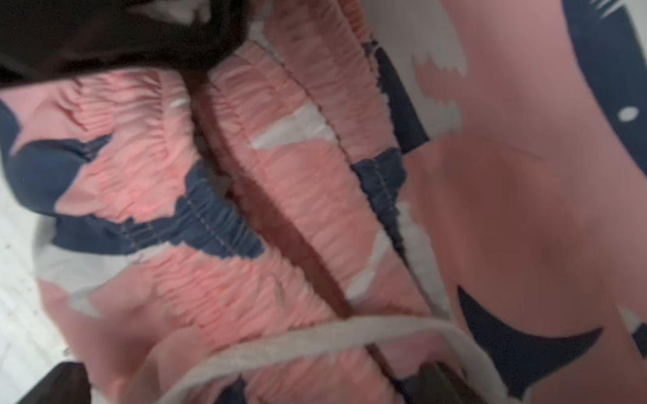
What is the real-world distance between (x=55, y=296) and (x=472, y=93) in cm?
14.2

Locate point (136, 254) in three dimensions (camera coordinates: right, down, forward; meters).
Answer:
(-0.046, 0.012, 0.096)

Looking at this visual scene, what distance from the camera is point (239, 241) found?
100 millimetres

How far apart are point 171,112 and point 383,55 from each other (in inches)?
3.02

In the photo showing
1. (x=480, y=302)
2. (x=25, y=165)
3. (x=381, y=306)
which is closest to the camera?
(x=25, y=165)

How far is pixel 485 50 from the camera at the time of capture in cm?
15.1

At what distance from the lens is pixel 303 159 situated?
109mm

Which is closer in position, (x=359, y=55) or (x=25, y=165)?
(x=25, y=165)

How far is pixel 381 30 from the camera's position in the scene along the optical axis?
141 millimetres

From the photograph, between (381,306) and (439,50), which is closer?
(381,306)

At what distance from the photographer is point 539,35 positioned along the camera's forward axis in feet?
0.506

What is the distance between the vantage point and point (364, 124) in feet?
0.384

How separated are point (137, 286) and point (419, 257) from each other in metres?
0.078

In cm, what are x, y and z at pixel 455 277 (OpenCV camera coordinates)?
(3.8, 2.0, 13.8)

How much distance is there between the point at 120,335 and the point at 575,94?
0.163 meters

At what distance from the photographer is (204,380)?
98 mm

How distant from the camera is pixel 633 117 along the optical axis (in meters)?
0.160

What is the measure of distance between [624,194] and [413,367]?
10.1cm

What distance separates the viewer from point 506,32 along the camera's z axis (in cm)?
15.2

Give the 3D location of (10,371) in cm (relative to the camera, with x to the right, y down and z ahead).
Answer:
(-9.0, 4.6, 10.9)

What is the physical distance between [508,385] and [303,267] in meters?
0.074

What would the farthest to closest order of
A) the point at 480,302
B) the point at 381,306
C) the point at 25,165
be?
1. the point at 480,302
2. the point at 381,306
3. the point at 25,165
